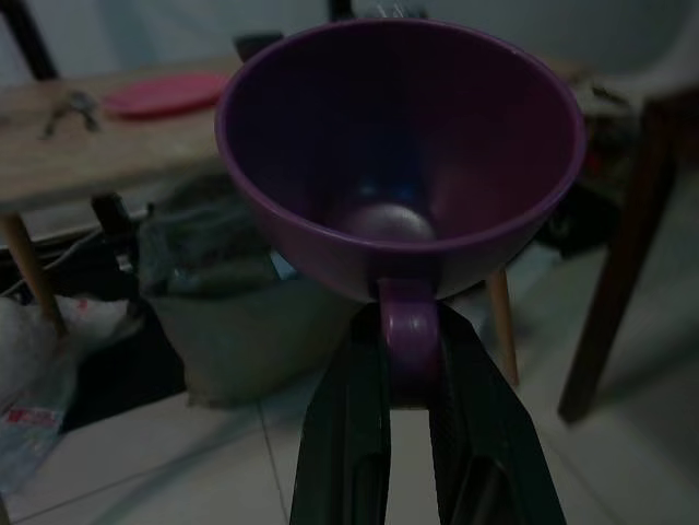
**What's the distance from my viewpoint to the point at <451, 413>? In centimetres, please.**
about 7.6 centimetres

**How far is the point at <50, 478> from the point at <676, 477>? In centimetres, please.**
about 123.8 centimetres

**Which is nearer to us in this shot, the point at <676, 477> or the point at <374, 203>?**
the point at <374, 203>

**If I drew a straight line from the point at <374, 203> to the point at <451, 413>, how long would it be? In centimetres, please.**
about 9.7 centimetres

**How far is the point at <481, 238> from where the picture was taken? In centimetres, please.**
about 8.4 centimetres

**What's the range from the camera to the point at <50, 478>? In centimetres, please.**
about 94.1 centimetres

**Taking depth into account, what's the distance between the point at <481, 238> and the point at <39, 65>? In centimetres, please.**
about 152.5 centimetres

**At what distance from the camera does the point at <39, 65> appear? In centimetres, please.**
about 122.6 centimetres

